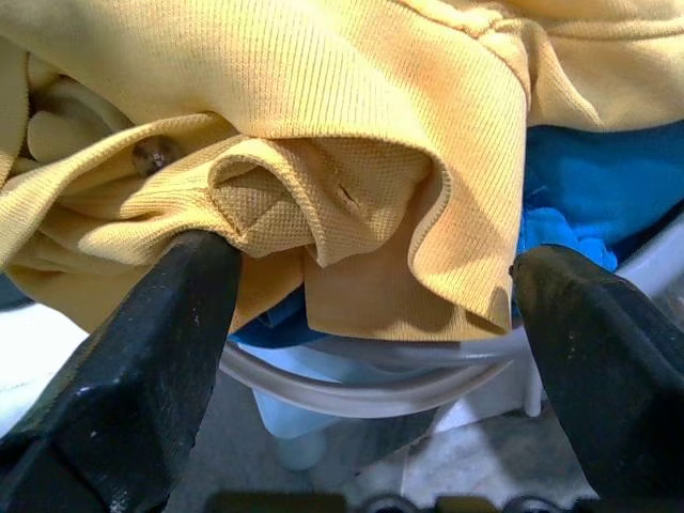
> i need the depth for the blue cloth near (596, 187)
139 millimeters
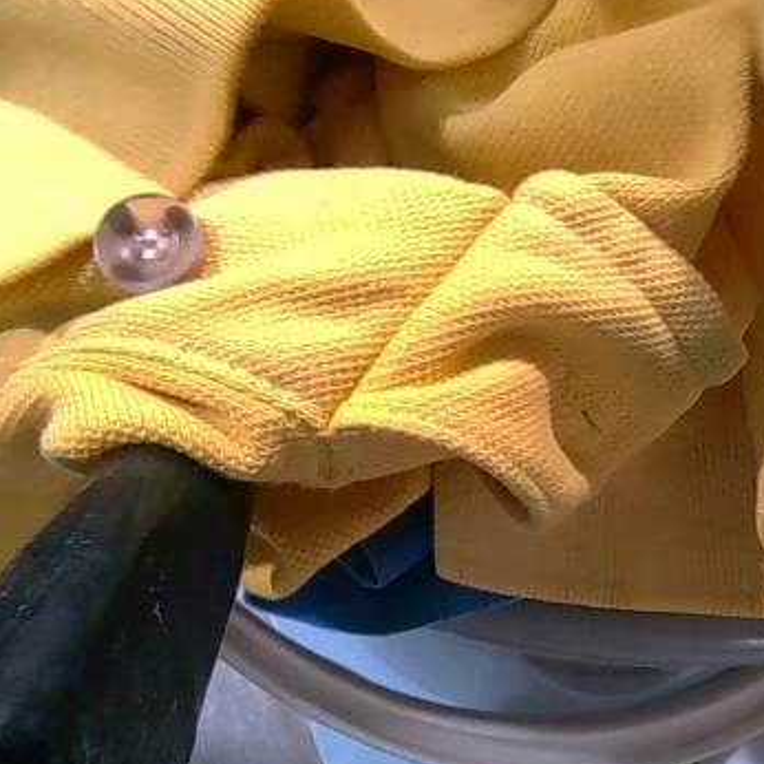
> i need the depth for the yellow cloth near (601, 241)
90 millimeters
